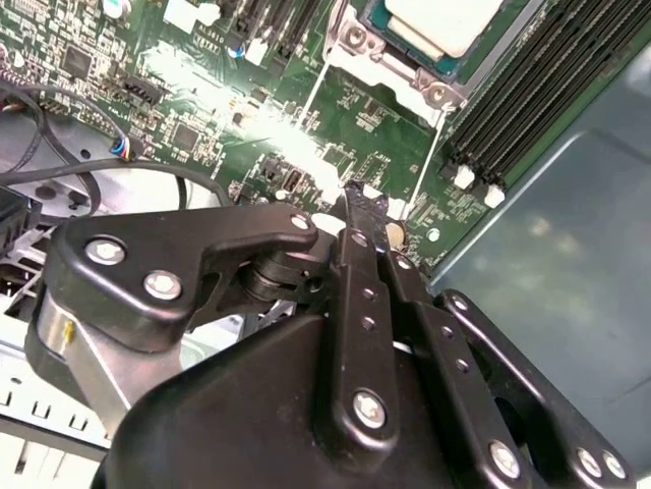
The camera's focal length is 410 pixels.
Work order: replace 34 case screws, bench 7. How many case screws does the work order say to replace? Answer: 34 case screws.
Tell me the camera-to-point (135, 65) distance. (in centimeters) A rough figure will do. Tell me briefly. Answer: About 19 cm.
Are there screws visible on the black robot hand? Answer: Yes, there are several.
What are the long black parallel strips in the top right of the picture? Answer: They are memory slots on the circuit board.
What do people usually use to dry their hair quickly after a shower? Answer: A hair dryer.
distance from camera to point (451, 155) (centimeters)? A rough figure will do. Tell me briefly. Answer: Close to 20 cm.
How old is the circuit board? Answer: The photo can't show how old the circuit board is.
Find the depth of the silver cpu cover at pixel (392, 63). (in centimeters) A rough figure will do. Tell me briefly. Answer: It's about 18 cm away.
